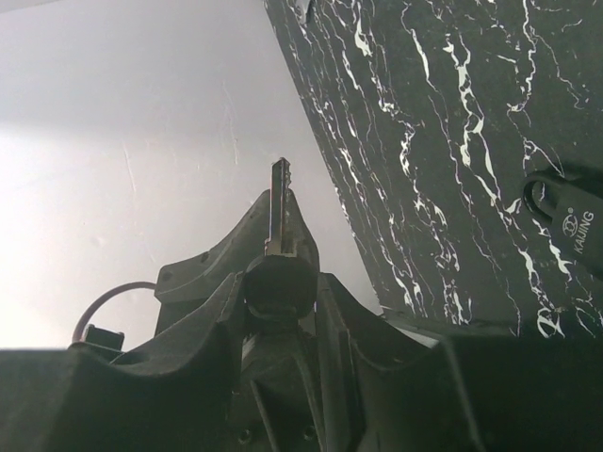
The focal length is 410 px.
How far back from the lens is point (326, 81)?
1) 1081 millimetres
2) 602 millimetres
2

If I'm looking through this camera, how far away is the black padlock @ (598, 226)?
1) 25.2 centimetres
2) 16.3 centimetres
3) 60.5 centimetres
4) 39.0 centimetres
1

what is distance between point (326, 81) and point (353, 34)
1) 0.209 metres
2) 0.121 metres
2

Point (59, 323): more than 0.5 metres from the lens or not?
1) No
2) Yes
2

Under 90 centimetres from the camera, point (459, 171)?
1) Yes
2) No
1

